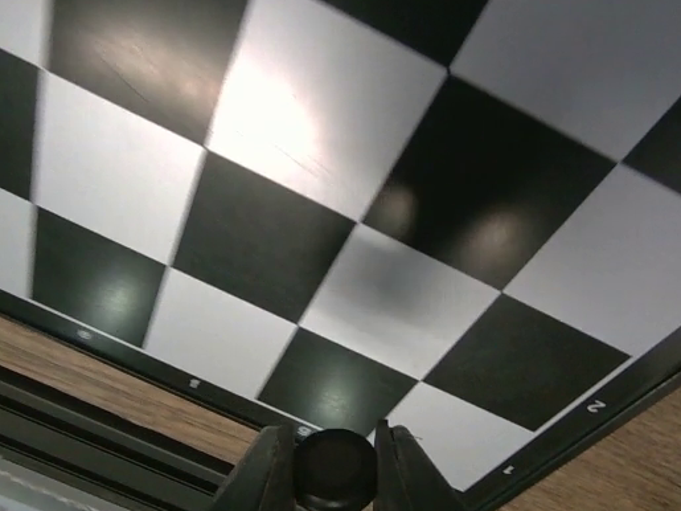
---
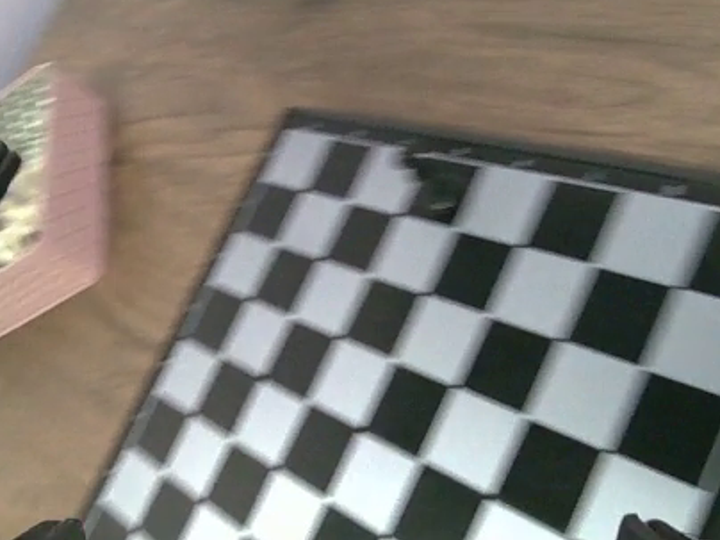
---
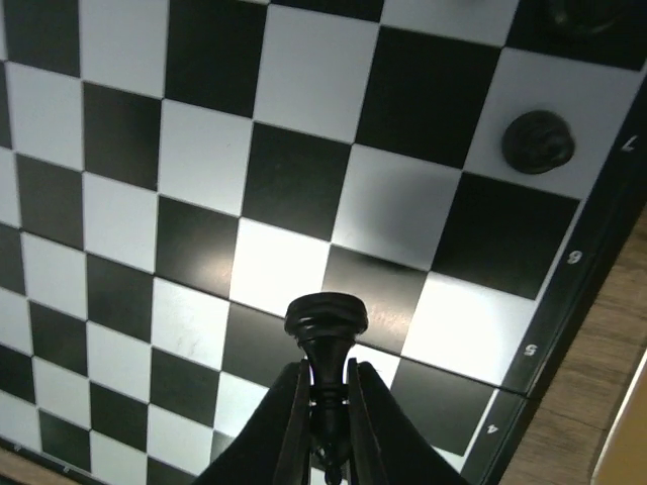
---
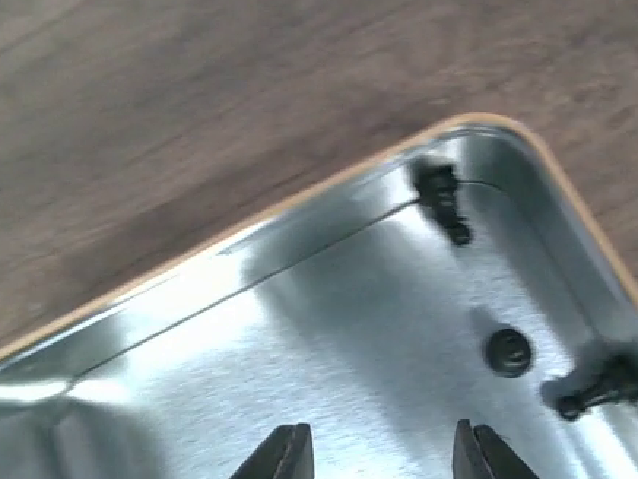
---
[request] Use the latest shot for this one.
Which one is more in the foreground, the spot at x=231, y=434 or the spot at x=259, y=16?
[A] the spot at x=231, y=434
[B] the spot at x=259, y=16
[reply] A
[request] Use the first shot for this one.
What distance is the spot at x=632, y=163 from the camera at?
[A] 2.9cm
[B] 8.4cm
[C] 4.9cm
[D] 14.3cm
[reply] B
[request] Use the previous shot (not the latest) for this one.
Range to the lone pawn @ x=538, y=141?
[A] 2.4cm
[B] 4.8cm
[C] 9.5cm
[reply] C
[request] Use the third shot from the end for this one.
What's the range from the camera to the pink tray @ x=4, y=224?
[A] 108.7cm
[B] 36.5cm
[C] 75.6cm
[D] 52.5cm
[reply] D
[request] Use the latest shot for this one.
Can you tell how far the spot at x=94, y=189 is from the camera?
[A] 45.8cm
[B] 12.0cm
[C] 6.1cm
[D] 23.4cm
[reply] D
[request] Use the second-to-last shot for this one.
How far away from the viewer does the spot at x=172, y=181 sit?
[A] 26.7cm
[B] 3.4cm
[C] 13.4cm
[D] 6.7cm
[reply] C
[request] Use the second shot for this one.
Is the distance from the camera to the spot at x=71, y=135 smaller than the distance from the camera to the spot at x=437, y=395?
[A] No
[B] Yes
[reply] A
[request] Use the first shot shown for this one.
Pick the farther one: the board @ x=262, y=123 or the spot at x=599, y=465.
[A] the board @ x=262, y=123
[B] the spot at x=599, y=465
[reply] B
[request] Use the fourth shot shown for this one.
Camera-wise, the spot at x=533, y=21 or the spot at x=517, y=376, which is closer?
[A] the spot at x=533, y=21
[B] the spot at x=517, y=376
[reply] B
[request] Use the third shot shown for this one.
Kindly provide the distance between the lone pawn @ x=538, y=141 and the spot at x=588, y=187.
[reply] 2.2cm
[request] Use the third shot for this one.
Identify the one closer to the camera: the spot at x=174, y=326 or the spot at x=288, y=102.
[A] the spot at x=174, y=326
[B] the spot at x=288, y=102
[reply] B
